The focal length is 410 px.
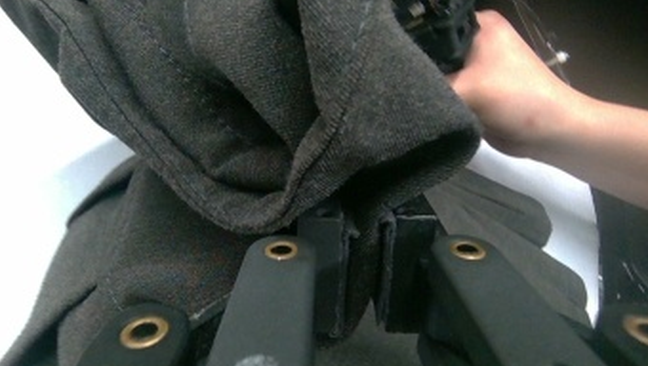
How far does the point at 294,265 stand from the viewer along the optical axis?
2.81 inches

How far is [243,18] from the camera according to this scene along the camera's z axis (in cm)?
8.5

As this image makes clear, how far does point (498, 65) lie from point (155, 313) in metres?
0.255

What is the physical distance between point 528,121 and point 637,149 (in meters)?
0.064

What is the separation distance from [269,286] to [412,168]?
0.135 ft

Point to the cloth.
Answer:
(281,124)

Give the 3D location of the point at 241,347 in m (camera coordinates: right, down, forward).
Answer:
(-0.011, 0.022, 0.054)

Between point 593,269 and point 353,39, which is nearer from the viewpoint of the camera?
point 353,39

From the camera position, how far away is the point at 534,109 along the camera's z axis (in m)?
0.257

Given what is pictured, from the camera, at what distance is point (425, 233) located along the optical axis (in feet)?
0.274

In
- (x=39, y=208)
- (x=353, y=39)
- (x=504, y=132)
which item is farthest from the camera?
(x=504, y=132)

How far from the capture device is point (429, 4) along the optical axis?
9.11 inches

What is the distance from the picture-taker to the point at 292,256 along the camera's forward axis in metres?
0.074

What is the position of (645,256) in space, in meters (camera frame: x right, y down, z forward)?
(0.612, 0.140, 0.815)

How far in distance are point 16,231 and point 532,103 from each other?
0.289 metres

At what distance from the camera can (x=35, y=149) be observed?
21.1 centimetres

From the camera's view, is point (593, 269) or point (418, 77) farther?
point (593, 269)

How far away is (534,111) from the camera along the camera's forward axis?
257 millimetres
